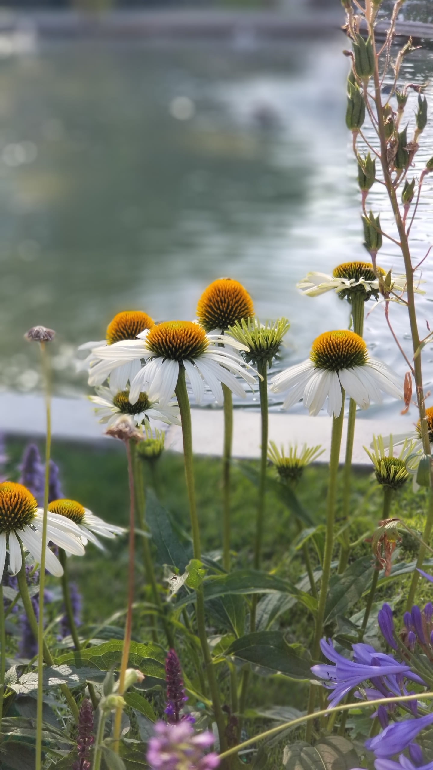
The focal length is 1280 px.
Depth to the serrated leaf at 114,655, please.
815 mm
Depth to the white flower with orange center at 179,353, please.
803 mm
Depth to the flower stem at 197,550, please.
822 mm
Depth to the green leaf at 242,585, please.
844 mm
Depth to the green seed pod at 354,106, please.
757 mm
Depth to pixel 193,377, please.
798 mm
